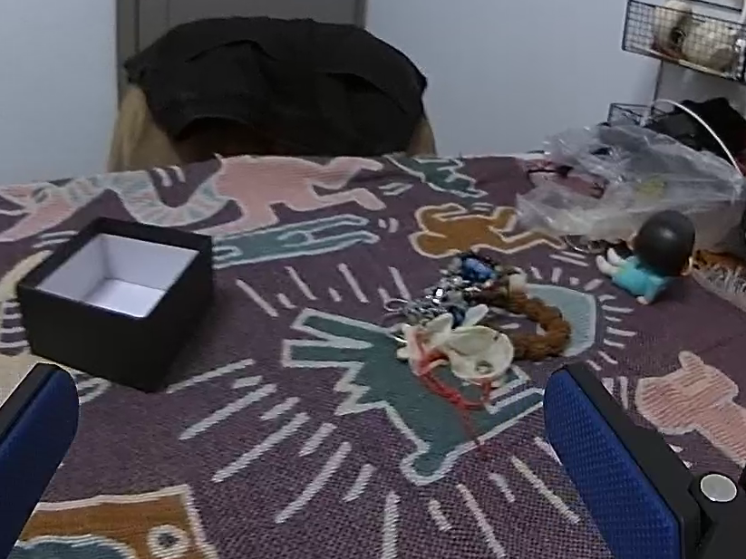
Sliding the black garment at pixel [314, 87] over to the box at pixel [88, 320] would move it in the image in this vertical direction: down.
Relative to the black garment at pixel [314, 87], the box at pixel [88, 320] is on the left in the image.
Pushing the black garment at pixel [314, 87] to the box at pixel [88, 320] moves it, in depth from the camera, closer
